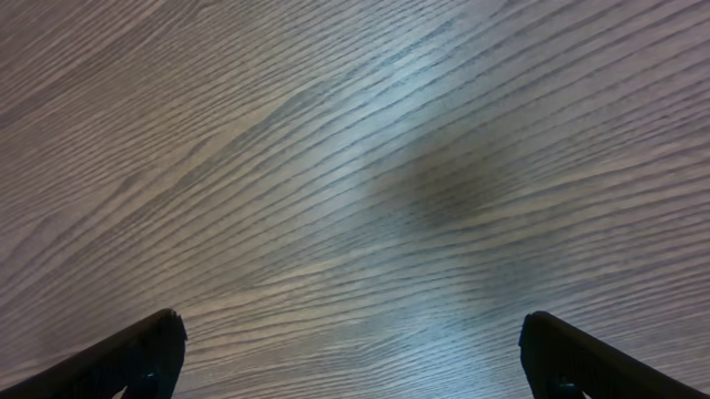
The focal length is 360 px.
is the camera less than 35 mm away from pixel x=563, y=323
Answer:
no
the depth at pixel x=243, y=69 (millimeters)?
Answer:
256 mm
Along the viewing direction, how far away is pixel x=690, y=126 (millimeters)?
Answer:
209 mm
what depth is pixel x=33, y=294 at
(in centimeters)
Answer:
33.9 cm
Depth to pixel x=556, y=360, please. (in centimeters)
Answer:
7.9 cm
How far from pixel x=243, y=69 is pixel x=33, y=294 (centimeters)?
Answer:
30.2 cm
